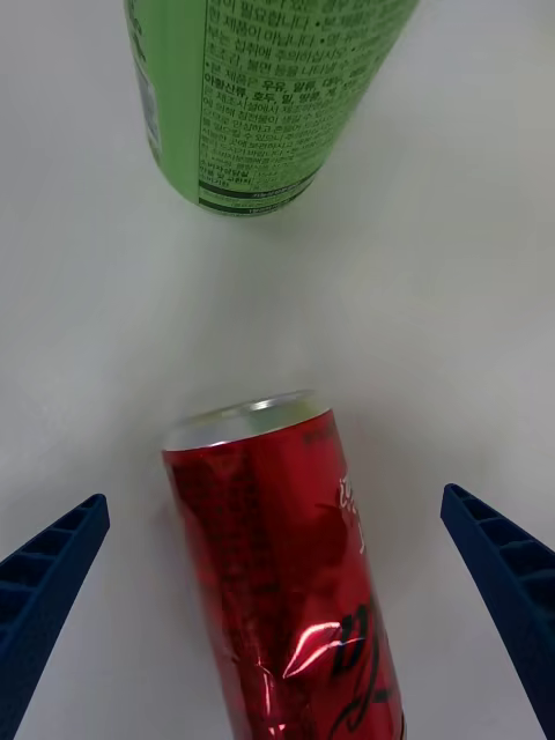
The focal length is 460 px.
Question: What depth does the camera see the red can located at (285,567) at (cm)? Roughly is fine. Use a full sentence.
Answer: The red can located at (285,567) sits 12 cm from the camera.

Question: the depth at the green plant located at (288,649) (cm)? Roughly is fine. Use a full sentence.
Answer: I can't spot any green plant.

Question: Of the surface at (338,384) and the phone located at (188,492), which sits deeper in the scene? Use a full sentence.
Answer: The camera can't see the phone from here.

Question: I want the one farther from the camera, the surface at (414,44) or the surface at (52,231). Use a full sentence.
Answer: Between the surface at (414,44) and the surface at (52,231), the one lying at greater depth is the surface at (414,44).

